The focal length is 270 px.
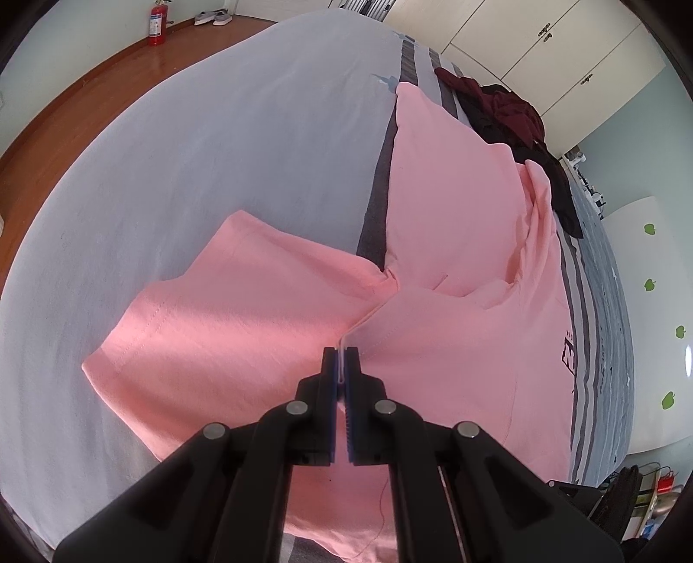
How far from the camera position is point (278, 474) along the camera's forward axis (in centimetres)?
5.1

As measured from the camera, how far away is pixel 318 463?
0.213 feet

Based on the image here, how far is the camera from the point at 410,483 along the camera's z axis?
4.8cm

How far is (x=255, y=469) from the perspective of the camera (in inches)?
2.00

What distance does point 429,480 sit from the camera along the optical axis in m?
0.048

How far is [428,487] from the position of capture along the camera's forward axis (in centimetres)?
4.6
